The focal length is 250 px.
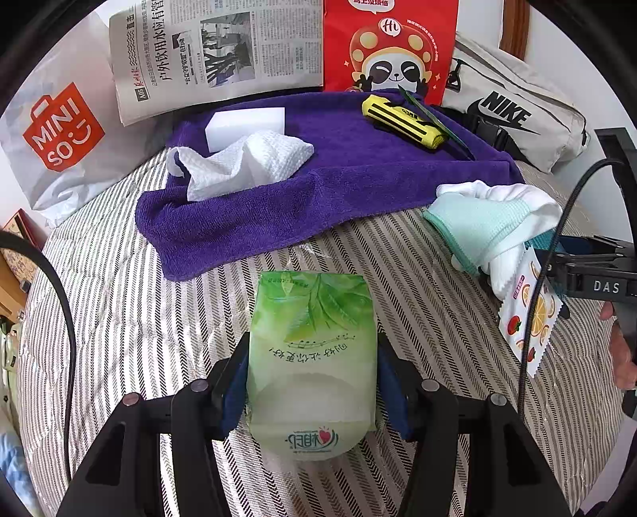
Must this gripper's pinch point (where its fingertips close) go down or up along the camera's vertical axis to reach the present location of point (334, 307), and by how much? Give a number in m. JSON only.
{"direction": "up", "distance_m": 0.021}

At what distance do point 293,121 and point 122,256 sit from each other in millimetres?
251

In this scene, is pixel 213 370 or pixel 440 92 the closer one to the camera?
pixel 213 370

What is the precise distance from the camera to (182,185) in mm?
138

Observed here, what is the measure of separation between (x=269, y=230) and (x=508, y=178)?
0.27m

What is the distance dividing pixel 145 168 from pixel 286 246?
242 millimetres

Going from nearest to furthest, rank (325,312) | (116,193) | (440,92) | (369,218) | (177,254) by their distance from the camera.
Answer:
(325,312) < (177,254) < (369,218) < (116,193) < (440,92)

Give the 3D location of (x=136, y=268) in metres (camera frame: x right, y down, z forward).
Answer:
(-0.137, -0.006, 0.151)

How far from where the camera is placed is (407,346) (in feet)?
0.41

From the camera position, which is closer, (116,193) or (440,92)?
(116,193)

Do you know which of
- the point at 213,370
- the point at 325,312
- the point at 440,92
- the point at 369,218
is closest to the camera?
the point at 213,370

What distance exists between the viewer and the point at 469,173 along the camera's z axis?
0.578 ft

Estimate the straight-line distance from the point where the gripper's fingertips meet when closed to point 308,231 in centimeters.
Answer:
6.5

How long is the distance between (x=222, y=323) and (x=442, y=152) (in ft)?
0.96

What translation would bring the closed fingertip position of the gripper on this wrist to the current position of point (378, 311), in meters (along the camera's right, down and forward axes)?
(0.037, -0.014, 0.005)

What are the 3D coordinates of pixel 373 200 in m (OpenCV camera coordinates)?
(0.040, -0.051, 0.158)

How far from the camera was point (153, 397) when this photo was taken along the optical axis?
104 mm

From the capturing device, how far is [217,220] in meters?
0.13

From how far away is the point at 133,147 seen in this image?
0.21 meters

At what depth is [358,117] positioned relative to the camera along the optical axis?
11.16 inches

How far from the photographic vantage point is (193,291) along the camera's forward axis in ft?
0.47

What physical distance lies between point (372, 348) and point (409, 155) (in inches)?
8.71

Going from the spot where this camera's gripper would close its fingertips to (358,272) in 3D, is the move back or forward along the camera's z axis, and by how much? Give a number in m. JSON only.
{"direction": "forward", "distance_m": 0.019}

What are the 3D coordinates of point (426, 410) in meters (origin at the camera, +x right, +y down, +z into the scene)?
(0.037, 0.044, 0.065)

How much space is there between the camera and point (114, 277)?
0.15 meters

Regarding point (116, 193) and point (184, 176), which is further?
point (116, 193)

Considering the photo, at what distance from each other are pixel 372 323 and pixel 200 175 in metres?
0.12
